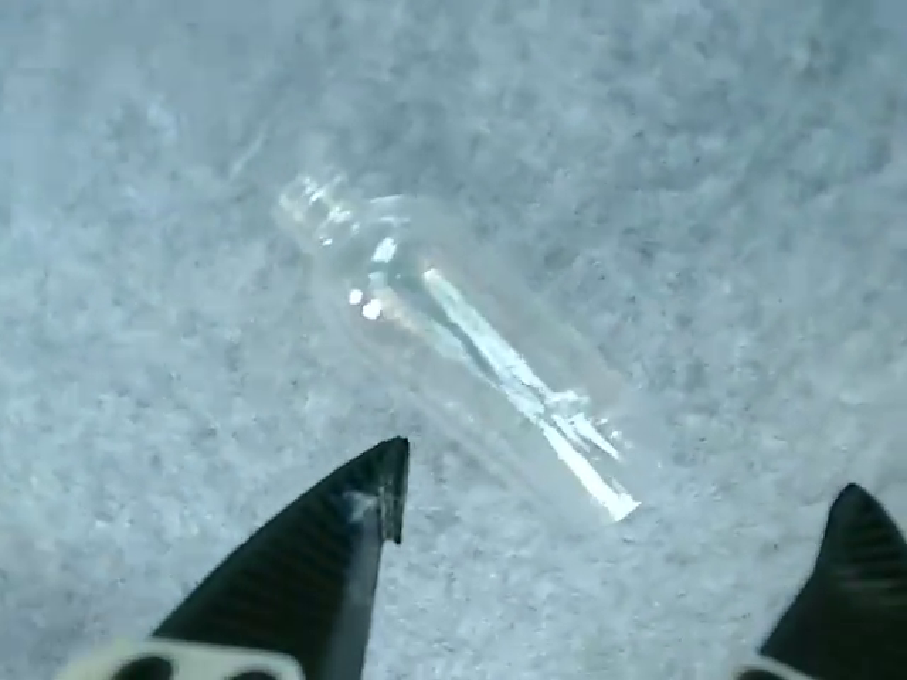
[request] What's the camera's distance to the bottle, in millimetres?
[reply] 180 mm
[request] What is the true length of the bottle, not its size in pixels, in millimetres?
[reply] 145 mm
